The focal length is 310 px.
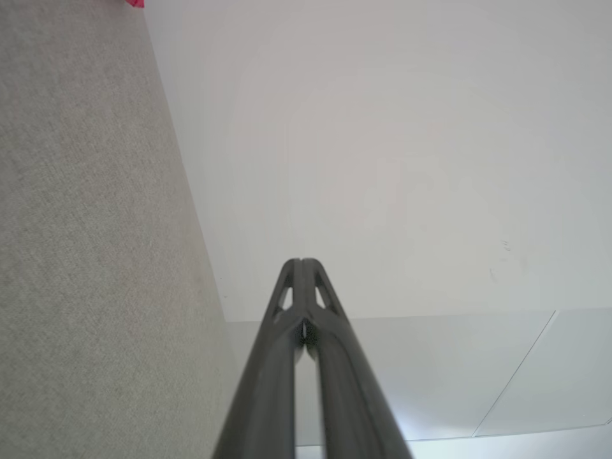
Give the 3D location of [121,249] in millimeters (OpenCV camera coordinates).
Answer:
(-146, 16, 245)

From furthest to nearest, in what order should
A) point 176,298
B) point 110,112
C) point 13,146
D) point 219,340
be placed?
point 219,340 → point 176,298 → point 110,112 → point 13,146

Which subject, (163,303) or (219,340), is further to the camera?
(219,340)

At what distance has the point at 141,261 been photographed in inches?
10.81

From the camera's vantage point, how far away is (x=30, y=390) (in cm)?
16.3

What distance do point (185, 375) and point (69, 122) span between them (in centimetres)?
29.6

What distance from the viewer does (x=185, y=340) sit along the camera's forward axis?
1.221 feet

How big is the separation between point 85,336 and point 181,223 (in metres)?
0.190

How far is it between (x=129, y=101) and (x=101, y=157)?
71 mm

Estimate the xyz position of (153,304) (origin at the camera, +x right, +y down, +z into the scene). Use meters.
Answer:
(-0.144, 0.071, 0.297)

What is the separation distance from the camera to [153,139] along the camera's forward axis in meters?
0.313

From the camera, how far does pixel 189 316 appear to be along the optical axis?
0.389 m

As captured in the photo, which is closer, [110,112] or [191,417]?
[110,112]

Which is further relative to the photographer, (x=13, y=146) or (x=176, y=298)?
(x=176, y=298)

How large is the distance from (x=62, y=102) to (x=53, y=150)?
1.33 inches

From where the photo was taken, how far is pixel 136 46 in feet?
0.931

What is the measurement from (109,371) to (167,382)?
0.105 metres

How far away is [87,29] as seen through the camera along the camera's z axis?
212mm

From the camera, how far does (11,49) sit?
15.2 cm

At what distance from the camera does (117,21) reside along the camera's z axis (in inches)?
9.97

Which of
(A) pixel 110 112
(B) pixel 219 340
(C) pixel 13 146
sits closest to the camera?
(C) pixel 13 146

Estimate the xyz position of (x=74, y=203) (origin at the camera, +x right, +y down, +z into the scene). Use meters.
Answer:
(-0.148, -0.016, 0.195)

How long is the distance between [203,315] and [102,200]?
270mm
